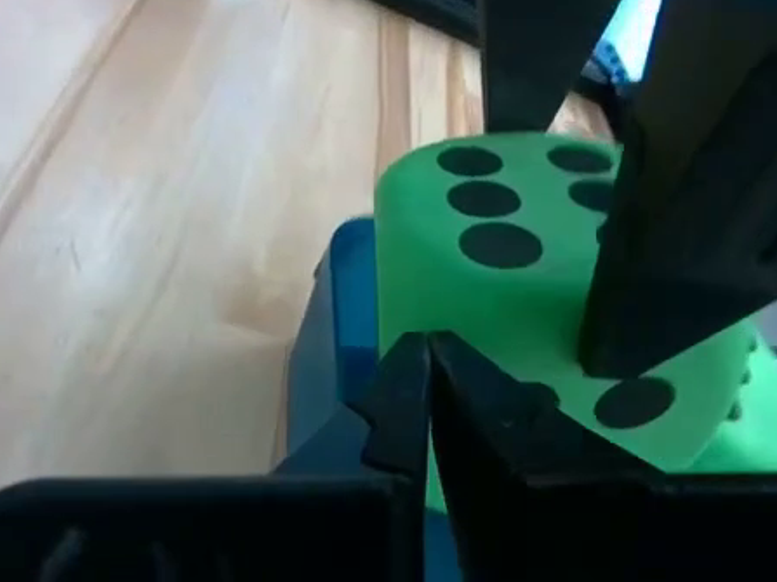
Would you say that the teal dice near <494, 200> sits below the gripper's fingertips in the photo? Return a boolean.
false

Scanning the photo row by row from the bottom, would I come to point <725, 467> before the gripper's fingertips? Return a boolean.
true

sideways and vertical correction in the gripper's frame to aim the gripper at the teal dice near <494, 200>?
right by 0.015 m, then up by 0.024 m

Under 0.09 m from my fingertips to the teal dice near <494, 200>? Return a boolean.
true

